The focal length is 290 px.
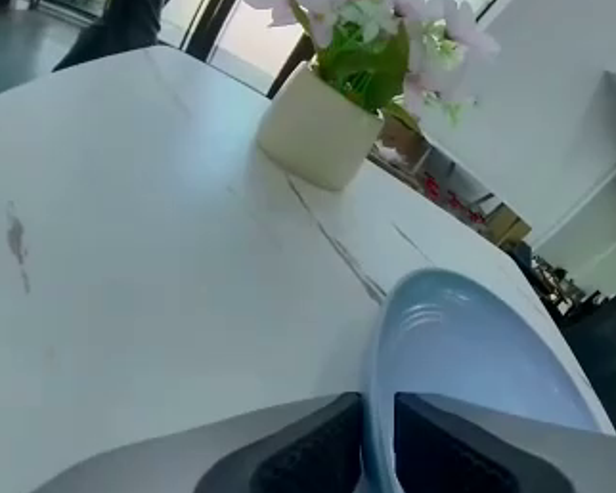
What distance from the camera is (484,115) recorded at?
1934 millimetres

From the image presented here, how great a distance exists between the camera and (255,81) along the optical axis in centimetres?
222.7

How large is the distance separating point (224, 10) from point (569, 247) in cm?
445.4

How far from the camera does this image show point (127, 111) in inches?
7.25

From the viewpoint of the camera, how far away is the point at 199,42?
6.669 feet

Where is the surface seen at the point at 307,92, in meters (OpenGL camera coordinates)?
(-0.005, 0.120, -0.212)

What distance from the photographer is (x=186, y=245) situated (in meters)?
0.14

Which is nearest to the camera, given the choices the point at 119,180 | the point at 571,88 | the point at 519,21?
the point at 119,180

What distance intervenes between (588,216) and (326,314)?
4.00 m

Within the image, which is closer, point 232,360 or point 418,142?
point 232,360

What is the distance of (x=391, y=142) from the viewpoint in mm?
1885

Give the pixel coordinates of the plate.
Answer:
[465,379]

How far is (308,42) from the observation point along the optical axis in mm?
1979

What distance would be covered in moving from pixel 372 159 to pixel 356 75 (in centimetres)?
150.7

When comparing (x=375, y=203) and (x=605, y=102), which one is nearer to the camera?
(x=375, y=203)

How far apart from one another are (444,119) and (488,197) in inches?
29.05

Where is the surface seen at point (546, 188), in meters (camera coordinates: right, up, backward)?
(2.348, 0.616, -2.228)

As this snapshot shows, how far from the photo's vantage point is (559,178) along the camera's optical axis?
2.14 metres
